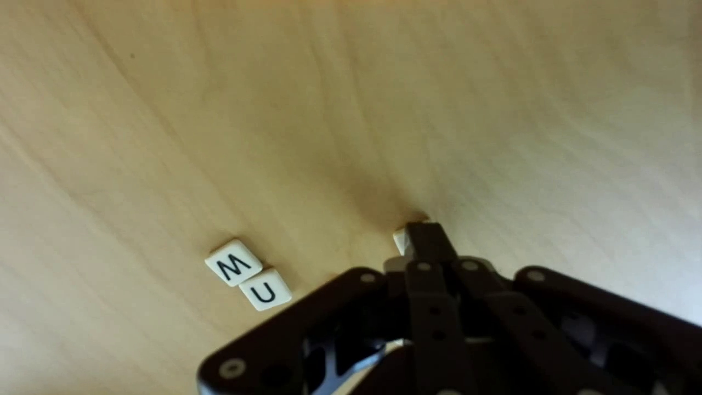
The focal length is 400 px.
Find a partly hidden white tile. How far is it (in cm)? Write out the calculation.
Pixel: (232, 262)
Edge pixels: (221, 248), (246, 279)
Span in pixels = √((246 − 221)² + (279 − 248)²) = 40 px
Actual span ≈ 1.9 cm
Distance from the camera = focal length × actual span / span in pixels = 400 × 1.9 / 40 = 19.0 cm
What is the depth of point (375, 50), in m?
0.140
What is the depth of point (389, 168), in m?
0.162
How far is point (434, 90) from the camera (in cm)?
14.7
